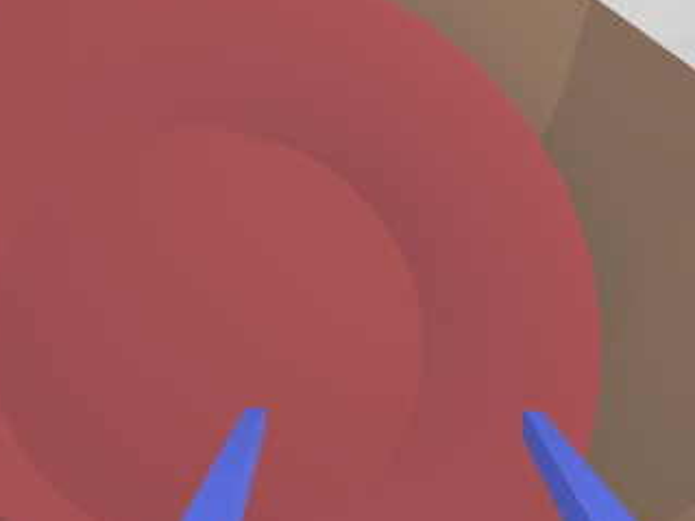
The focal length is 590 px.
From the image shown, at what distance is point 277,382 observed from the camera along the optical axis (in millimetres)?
200

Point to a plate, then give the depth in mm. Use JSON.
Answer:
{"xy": [175, 284], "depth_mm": 193}

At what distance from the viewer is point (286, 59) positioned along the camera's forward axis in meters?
0.17

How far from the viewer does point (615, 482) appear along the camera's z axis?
0.694 ft

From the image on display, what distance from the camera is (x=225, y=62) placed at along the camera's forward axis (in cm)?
16.9

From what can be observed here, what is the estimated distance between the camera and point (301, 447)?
206 mm

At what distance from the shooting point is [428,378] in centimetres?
19.8

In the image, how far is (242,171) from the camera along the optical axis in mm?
184
